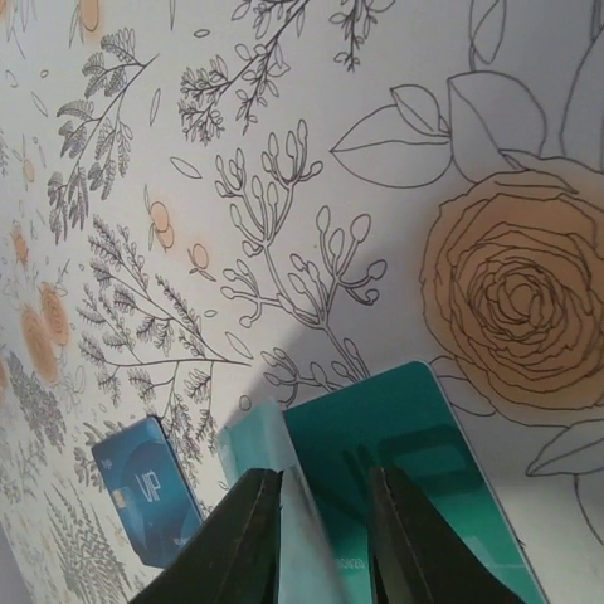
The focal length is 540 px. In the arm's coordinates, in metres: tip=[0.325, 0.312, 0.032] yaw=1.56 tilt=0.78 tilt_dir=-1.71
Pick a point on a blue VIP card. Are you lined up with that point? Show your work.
Blue VIP card: at (135, 458)
Going straight down, the gripper lands at: (408, 446)
Offset right in the picture ≈ -0.128 m
Offset up in the picture ≈ -0.065 m
Picture right, in the arm's axes = (cos(yaw), sin(yaw)) = (cos(1.56), sin(1.56)) = (0.011, 1.000)
Picture up, in the arm's axes = (-sin(yaw), cos(yaw)) = (-1.000, 0.011)
Move = offset right · picture right + offset up · picture up = -0.128 · (0.011, 1.000) + (-0.065) · (-1.000, 0.011) = (0.064, -0.129) m
Target = tip + move = (0.325, 0.312) + (0.064, -0.129) = (0.389, 0.183) m
Distance to move = √(0.064² + (-0.129)²) = 0.144 m
Lined up (within 0.02 m)? 0.144 ≥ 0.02, so no
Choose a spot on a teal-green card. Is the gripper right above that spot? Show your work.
Teal-green card: at (379, 422)
Going straight down, the gripper lands at: (408, 446)
Offset right in the picture ≈ -0.007 m
Offset up in the picture ≈ 0.003 m
Picture right, in the arm's axes = (cos(yaw), sin(yaw)) = (cos(1.56), sin(1.56)) = (0.011, 1.000)
Picture up, in the arm's axes = (-sin(yaw), cos(yaw)) = (-1.000, 0.011)
Move = offset right · picture right + offset up · picture up = -0.007 · (0.011, 1.000) + 0.003 · (-1.000, 0.011) = (-0.003, -0.007) m
Target = tip + move = (0.325, 0.312) + (-0.003, -0.007) = (0.322, 0.305) m
Distance to move = √((-0.003)² + (-0.007)²) = 0.008 m
Lined up (within 0.02 m)? 0.008 < 0.02, so yes
